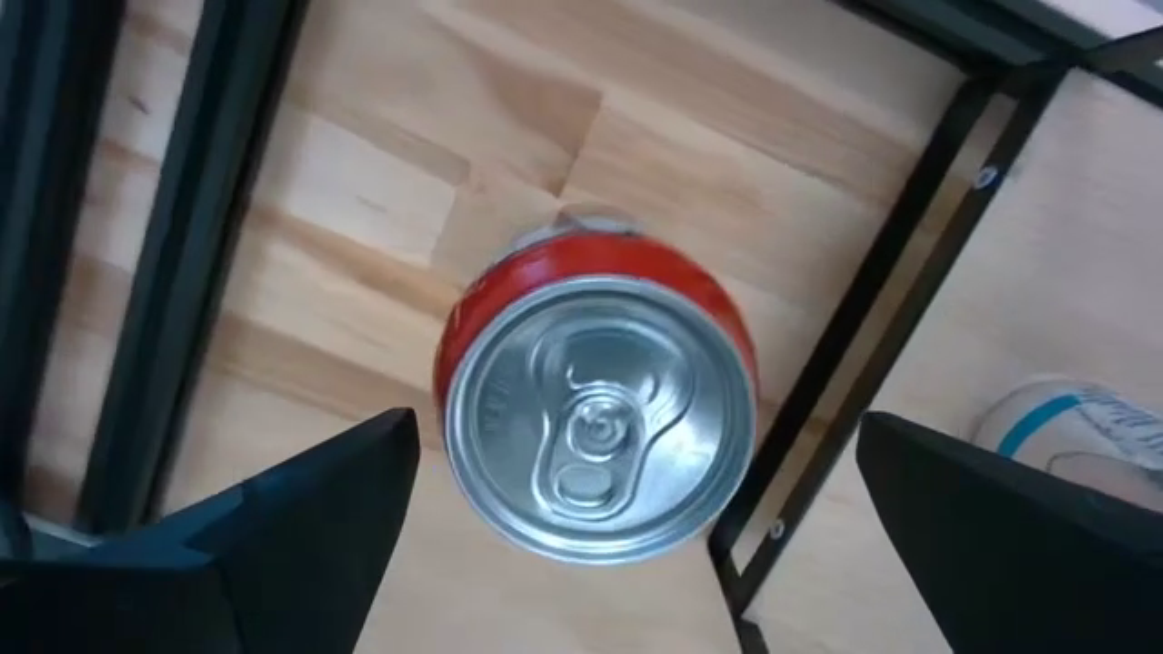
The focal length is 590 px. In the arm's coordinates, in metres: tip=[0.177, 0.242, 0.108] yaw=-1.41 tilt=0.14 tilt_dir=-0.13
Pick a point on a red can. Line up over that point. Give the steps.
Red can: pixel (596, 433)
Where the gripper would land: (641, 435)
Error right in the picture: about -0.009 m
Error up in the picture: about 0.003 m
Picture right, in the arm's axes = (cos(yaw), sin(yaw)) = (cos(-1.41), sin(-1.41)) = (0.160, -0.987)
Picture up, in the arm's axes = (-sin(yaw), cos(yaw)) = (0.987, 0.160)
Move = error right * picture right + error up * picture up = -0.009 * (0.160, -0.987) + 0.003 * (0.987, 0.160) = (0.002, 0.009) m
Goal = tip + move = (0.177, 0.242) + (0.002, 0.009) = (0.179, 0.251) m
Distance to move = sqrt(0.002^2 + 0.009^2) = 0.009 m
Lined up before moving (within 0.02 m)? 0.009 < 0.02, so yes
